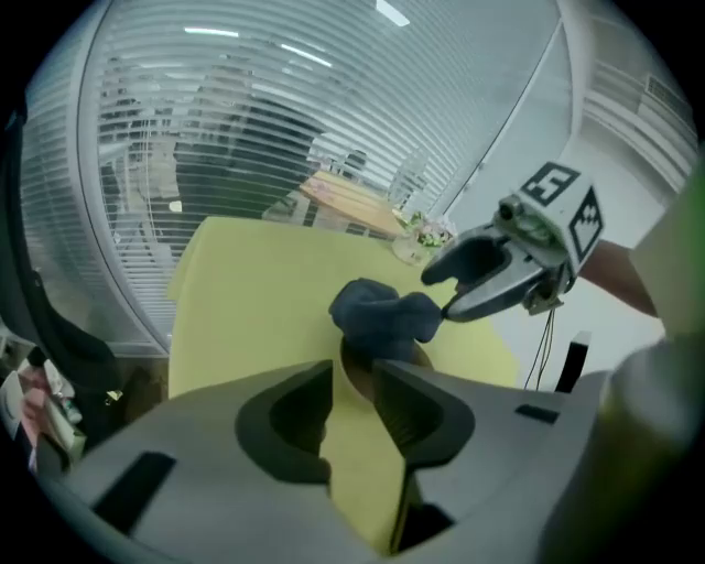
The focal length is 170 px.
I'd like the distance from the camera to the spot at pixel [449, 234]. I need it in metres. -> 0.407
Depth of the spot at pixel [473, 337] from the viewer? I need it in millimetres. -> 366
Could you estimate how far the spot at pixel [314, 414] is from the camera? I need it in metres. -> 0.074
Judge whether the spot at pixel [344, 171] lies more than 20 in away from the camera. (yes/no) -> No
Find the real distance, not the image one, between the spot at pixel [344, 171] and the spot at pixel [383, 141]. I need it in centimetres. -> 12.4
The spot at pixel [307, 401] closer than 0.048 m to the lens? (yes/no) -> No
